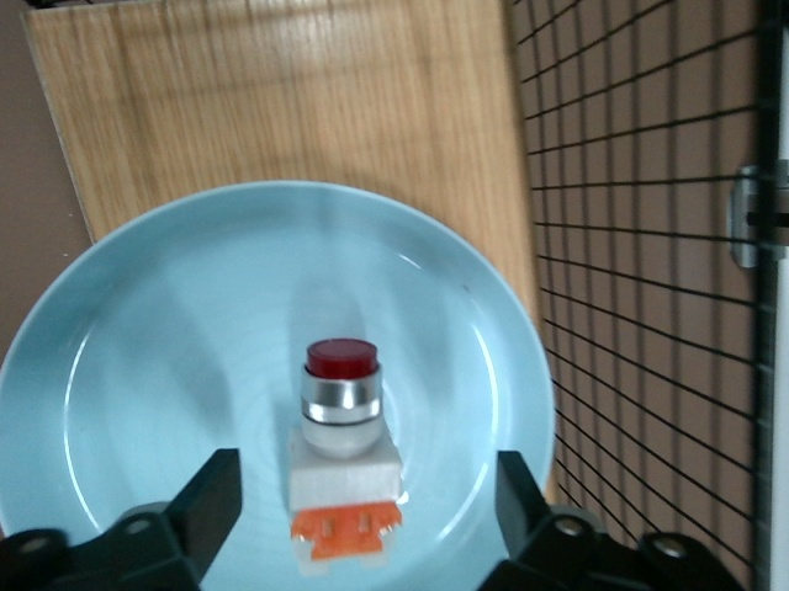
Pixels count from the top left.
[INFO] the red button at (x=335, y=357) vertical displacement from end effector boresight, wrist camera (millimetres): up 45
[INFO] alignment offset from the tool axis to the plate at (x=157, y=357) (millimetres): left 73, up 42
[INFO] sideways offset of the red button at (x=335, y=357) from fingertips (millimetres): left 9
